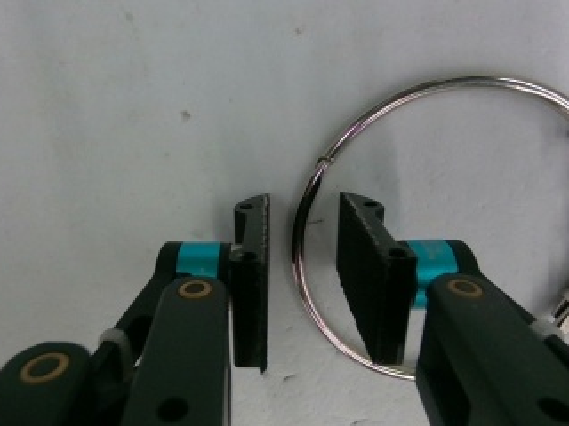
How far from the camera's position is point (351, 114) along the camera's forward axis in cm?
9.9

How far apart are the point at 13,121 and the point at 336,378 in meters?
0.119

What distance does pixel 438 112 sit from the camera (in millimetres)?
100

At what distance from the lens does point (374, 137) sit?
101 millimetres

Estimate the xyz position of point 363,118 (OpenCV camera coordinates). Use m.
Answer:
(0.020, -0.024, 0.099)

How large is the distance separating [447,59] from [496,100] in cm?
1.7

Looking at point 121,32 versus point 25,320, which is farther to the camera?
point 25,320

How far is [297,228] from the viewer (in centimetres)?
10.6

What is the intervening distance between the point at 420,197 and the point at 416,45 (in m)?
0.039

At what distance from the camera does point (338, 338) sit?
0.384 ft

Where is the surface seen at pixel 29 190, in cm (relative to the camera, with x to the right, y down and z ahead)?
(-7.0, -0.6, 10.3)

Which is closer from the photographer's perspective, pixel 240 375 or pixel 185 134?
pixel 185 134

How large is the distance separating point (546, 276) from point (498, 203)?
1.08 inches

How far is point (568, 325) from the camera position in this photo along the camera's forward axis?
113 millimetres

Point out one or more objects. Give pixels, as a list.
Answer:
- metal ring (457,220)
- key ring (381,110)

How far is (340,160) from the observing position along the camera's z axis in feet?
0.336

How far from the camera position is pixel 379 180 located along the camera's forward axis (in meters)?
0.104
